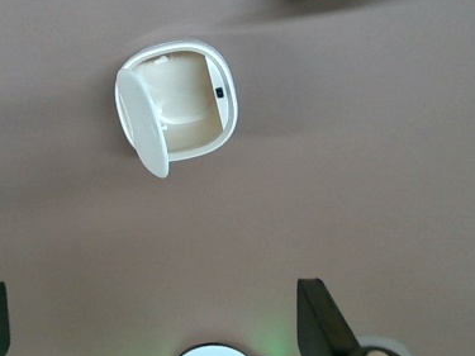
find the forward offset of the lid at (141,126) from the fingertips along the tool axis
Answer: 39.4 cm
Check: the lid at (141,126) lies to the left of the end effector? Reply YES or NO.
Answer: YES
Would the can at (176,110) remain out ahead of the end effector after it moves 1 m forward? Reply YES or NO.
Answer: NO
